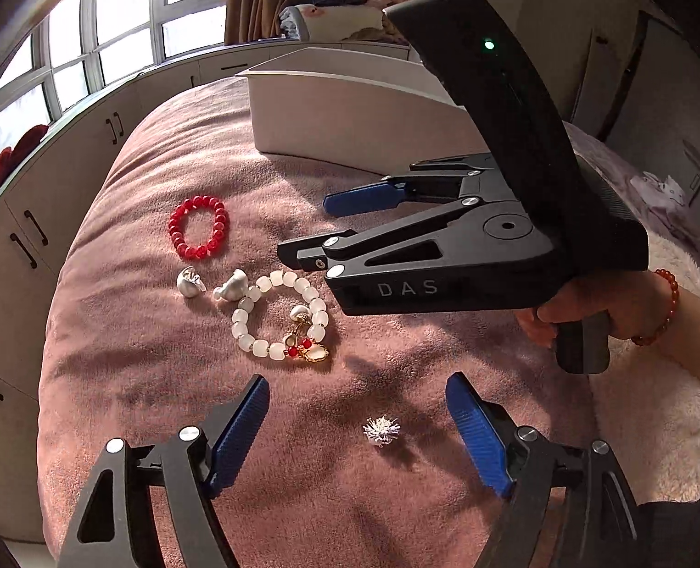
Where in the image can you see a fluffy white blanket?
[650, 401]

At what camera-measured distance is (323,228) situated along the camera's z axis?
223mm

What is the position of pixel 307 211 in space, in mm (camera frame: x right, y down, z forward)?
(-36, -62, 234)

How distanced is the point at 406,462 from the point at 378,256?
0.118 m

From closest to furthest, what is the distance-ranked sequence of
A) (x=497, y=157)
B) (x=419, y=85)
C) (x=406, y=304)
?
(x=497, y=157)
(x=406, y=304)
(x=419, y=85)

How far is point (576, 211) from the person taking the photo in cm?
6.2

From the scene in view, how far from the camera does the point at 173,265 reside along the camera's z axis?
193mm

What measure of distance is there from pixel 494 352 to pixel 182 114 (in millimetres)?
539

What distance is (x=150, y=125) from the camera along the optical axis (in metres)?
0.350

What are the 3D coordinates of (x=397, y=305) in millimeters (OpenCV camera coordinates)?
(16, 7, 96)

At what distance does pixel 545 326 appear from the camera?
0.409ft

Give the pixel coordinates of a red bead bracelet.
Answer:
(199, 228)

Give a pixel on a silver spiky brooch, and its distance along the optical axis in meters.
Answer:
(383, 430), 0.142 meters

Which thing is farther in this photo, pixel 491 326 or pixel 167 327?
pixel 491 326

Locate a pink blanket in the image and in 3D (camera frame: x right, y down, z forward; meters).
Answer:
(145, 355), at (-0.139, 0.045, 0.150)

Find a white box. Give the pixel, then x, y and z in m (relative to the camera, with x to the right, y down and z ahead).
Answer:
(352, 112), at (0.001, -0.156, 0.221)

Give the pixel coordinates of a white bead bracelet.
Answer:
[280,316]

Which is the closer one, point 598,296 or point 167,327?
point 598,296

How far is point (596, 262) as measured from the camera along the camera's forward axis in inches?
2.58

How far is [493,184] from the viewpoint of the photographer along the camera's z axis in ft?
0.345

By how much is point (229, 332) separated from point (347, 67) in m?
0.365

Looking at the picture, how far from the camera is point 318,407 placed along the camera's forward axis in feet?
0.487

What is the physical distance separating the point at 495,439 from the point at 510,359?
0.409 ft
